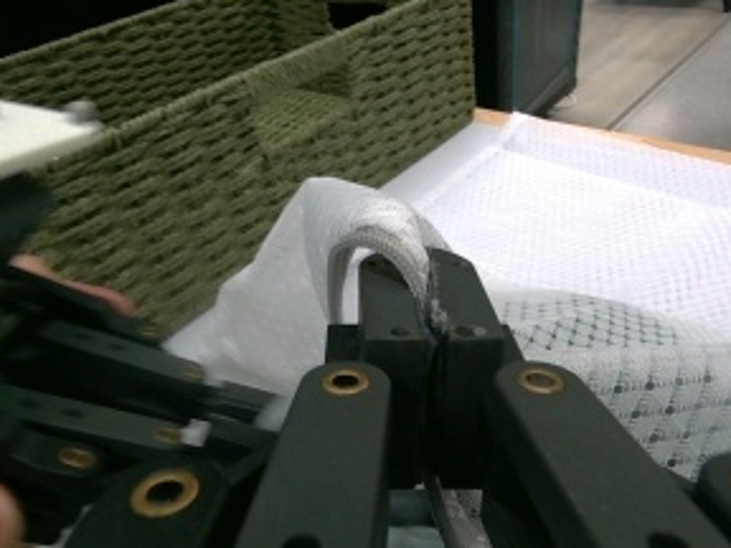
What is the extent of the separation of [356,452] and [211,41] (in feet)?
1.89

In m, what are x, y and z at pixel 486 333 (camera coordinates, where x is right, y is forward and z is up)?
(0.018, 0.081, -0.009)

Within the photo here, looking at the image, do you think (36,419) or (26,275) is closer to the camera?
(36,419)

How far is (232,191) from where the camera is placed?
32.8 centimetres

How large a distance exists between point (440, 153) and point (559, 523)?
42.3 centimetres

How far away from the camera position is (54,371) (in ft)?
0.51

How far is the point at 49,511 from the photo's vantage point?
118 mm

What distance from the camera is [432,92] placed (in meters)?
0.44

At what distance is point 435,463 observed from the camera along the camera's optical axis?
0.09m

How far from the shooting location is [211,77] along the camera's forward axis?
0.57m

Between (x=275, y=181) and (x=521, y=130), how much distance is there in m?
0.23

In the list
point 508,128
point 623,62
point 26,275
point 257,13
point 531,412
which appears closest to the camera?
point 531,412

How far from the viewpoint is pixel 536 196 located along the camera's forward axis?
384mm

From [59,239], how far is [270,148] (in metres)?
0.13

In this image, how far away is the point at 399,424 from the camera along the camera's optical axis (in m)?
0.08

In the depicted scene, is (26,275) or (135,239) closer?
(26,275)

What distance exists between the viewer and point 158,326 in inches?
12.60

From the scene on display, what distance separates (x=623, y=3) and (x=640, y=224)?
308.8 centimetres

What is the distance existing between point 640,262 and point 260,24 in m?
0.47

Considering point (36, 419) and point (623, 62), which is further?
point (623, 62)

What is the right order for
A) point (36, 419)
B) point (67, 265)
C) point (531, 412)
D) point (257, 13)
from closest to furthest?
1. point (531, 412)
2. point (36, 419)
3. point (67, 265)
4. point (257, 13)

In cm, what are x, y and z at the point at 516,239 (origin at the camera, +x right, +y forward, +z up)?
(9.6, 35.0, 2.2)

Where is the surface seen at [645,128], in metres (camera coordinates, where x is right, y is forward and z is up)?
(0.904, 1.749, 0.470)
